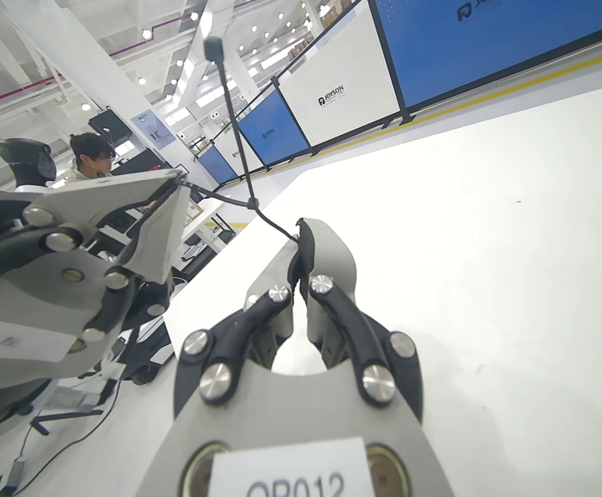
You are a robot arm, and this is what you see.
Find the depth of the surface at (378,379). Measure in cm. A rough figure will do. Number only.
6
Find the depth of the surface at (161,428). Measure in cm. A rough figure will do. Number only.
107
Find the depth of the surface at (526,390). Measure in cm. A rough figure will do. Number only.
13
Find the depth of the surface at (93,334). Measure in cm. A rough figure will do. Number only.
10
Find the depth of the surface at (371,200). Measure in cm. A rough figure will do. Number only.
37
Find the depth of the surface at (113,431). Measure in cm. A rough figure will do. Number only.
126
